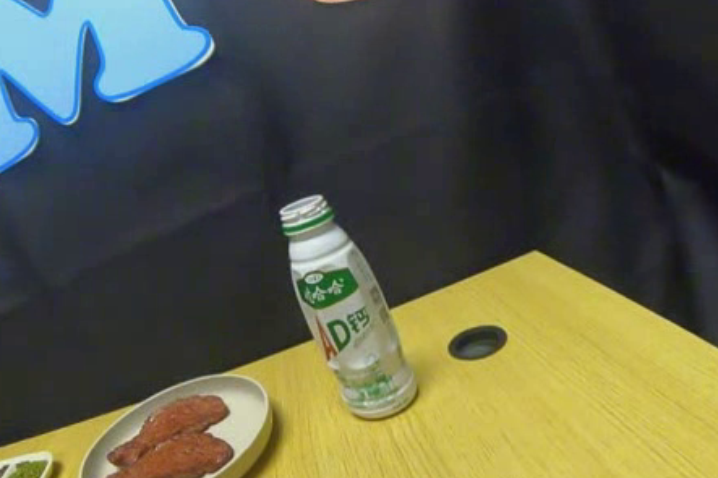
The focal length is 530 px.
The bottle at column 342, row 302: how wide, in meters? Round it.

0.06 meters

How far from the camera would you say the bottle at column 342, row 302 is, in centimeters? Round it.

36 centimeters from the camera.

